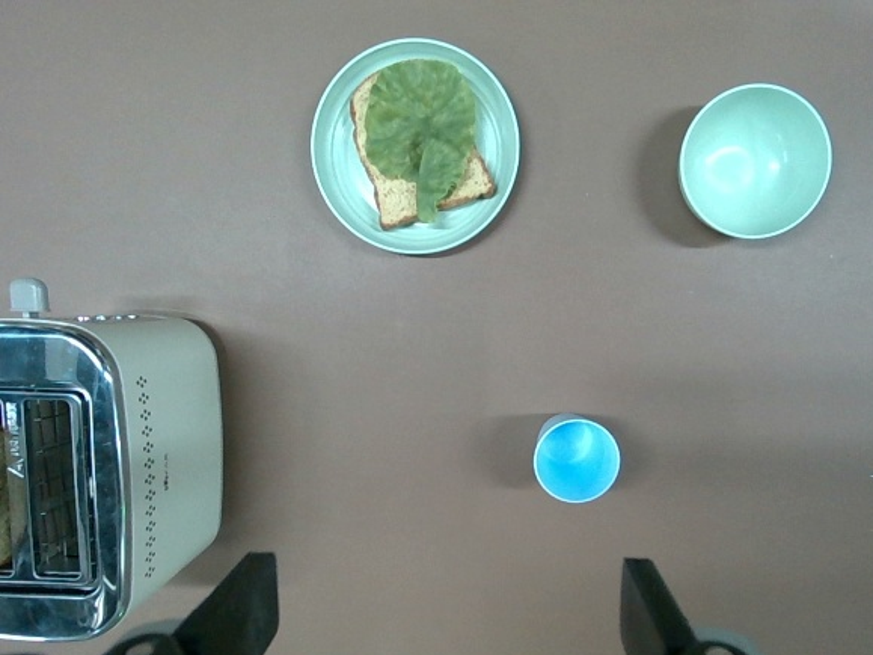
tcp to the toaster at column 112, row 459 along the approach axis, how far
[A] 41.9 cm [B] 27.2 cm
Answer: [B] 27.2 cm
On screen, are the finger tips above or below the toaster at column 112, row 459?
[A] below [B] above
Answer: [A] below
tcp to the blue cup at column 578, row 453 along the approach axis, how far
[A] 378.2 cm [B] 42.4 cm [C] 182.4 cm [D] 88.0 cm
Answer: [B] 42.4 cm
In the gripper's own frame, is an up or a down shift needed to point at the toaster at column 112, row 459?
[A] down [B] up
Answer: [A] down
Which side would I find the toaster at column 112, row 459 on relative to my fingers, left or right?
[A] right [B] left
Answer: [B] left
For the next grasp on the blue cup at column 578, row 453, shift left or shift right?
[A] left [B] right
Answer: [B] right
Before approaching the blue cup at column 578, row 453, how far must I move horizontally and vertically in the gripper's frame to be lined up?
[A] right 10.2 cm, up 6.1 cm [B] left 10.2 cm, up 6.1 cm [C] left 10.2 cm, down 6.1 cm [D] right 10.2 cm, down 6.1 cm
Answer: [D] right 10.2 cm, down 6.1 cm
